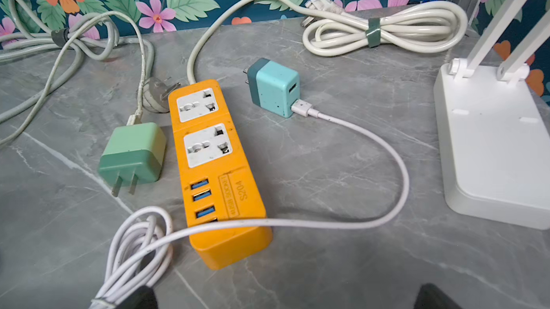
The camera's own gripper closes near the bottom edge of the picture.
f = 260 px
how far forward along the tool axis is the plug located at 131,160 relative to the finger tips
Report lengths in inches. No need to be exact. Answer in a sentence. The approach depth from the fingertips to the plug located at 131,160 is about 5 in.
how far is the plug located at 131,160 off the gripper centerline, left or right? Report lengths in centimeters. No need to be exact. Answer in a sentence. The off-center distance of the plug located at 131,160 from the gripper centerline is 12 cm to the left.
